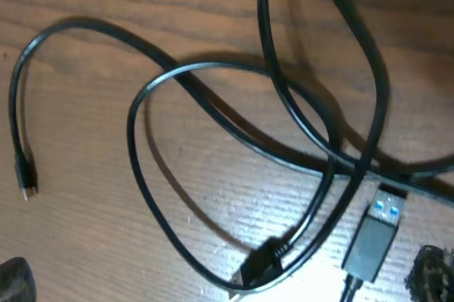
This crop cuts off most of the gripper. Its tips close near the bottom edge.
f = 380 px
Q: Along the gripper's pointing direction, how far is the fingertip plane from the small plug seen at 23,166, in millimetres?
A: 149 mm in the pointing direction.
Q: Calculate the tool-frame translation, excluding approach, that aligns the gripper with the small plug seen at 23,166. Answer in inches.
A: Move the gripper 4.9 in left and 1.5 in down.
